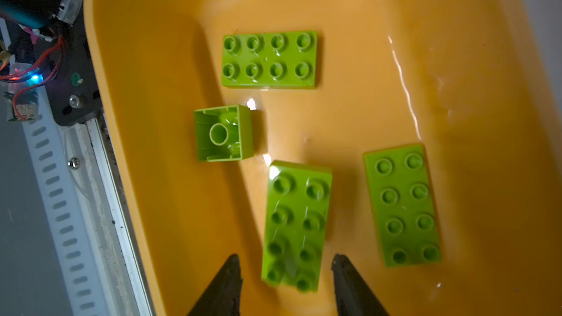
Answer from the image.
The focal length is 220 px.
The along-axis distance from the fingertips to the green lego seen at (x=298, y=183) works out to 3.3 cm.
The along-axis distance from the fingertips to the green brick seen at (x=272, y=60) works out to 8.4 cm.
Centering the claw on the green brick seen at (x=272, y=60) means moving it 0.6 cm to the left and 7.0 cm up.
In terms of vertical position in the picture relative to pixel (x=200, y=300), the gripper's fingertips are further up.
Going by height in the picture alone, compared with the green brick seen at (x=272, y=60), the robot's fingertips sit lower.
